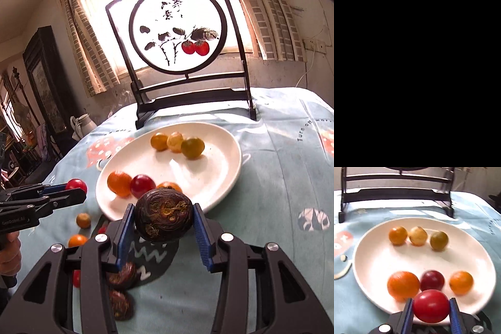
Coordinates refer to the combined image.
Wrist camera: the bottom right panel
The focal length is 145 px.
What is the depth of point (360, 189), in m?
0.351
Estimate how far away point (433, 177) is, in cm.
41.1
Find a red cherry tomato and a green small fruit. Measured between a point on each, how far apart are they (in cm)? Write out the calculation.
Red cherry tomato: pixel (431, 306), depth: about 10.6 cm
Green small fruit: pixel (439, 240), depth: about 28.6 cm
Difference across the image: about 8.0 cm
Depth difference = 28.6 - 10.6 = 18.0 cm
Straight-line distance = sqrt(difference across the image^2 + depth difference^2) = sqrt(8.0^2 + 18.0^2) = 19.7 cm
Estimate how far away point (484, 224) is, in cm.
45.9
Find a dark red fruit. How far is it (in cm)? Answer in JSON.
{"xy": [432, 280], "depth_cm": 20.4}
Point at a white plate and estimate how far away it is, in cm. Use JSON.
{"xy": [374, 261], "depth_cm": 24.6}
